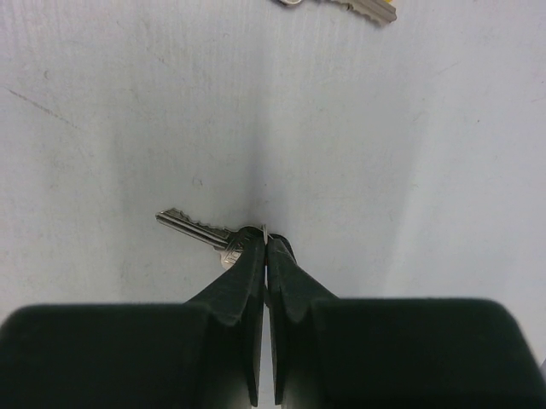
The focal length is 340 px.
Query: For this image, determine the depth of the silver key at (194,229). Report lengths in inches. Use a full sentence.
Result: Seen from the camera, the silver key at (194,229) lies at a depth of 5.7 inches.
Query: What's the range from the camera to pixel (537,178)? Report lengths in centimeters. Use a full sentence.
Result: The camera sees pixel (537,178) at a depth of 17.5 centimeters.
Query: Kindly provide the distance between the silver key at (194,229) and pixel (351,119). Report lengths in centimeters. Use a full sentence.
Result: The silver key at (194,229) and pixel (351,119) are 8.1 centimeters apart.
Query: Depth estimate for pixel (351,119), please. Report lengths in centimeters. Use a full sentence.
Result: The z-distance from the camera to pixel (351,119) is 13.8 centimeters.
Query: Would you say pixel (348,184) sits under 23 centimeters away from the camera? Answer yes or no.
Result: Yes
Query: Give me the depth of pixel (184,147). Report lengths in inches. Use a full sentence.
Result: Pixel (184,147) appears at a camera distance of 5.1 inches.
